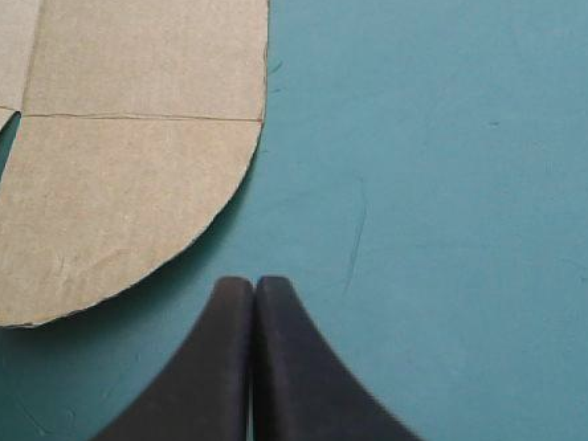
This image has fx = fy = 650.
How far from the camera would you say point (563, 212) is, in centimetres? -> I'd say 22.6 cm.
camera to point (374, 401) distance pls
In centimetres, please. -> 8.4 cm, roughly.
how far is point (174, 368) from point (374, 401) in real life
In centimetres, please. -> I get 2.6 cm.
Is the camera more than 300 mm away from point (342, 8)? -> no
